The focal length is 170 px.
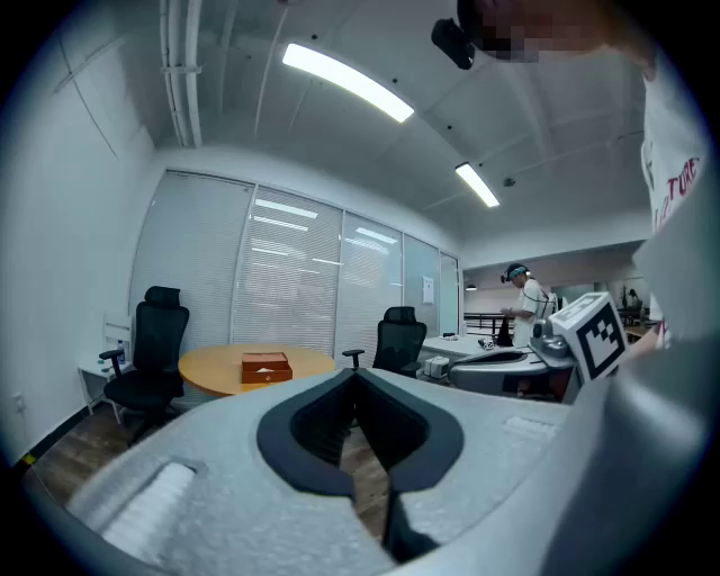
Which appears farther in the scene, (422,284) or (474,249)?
(474,249)

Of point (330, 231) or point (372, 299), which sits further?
point (372, 299)

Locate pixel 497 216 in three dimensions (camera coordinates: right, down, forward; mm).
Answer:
(3430, -1717, 3344)

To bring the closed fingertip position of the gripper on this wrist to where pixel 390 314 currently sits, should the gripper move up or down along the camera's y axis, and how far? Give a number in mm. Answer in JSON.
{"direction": "down", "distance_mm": 242}

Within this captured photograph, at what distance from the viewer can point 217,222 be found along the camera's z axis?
135.4 centimetres

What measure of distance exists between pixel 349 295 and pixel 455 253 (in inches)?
121.94

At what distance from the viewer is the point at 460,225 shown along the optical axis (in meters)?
4.14

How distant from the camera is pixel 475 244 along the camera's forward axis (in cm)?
373.7

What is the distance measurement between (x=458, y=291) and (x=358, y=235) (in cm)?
291.4

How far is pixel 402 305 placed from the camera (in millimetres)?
2590

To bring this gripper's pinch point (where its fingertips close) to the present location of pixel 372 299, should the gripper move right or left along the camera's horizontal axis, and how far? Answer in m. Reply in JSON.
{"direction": "right", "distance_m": 0.179}

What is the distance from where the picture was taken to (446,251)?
348.7cm

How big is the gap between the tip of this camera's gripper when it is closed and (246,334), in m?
1.77

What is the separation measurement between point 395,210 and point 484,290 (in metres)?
3.55

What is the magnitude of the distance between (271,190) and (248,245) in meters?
0.71

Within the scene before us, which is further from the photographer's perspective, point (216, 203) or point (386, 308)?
point (386, 308)

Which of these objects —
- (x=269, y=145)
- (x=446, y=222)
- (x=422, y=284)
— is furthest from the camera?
(x=446, y=222)

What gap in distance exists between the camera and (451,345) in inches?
63.59

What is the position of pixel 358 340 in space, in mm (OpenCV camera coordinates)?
(-11, 699, 2108)

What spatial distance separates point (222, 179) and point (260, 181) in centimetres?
43.3

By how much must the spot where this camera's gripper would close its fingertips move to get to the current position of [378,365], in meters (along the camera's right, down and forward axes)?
(0.189, 0.756, 1.519)

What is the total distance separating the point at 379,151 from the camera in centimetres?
240.8

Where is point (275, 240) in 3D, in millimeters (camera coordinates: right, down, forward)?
(-895, -486, 1667)

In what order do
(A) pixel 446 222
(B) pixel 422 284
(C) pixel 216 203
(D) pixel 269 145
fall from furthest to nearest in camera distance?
(A) pixel 446 222, (B) pixel 422 284, (D) pixel 269 145, (C) pixel 216 203

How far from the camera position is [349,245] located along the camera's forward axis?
216.6cm

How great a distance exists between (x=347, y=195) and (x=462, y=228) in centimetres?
348.3

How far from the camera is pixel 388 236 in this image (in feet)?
8.44
